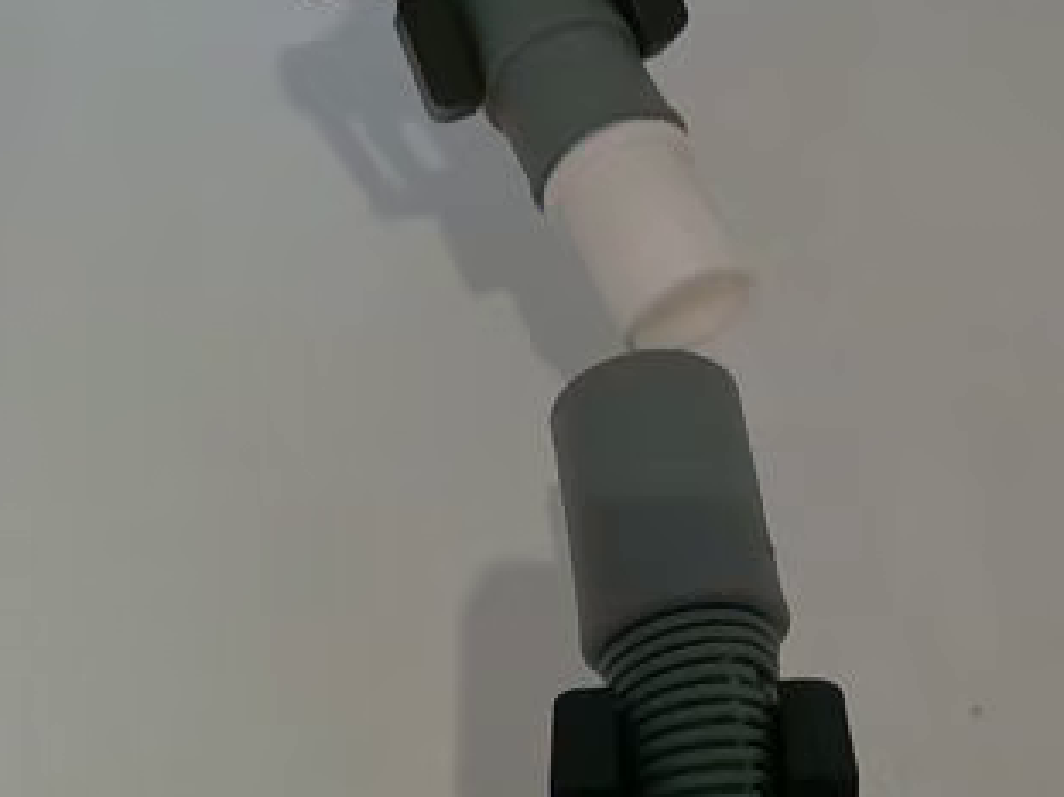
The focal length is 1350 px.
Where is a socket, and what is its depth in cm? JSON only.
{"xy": [658, 490], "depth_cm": 16.6}
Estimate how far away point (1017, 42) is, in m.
0.41
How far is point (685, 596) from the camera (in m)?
0.16
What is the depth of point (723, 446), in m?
0.17
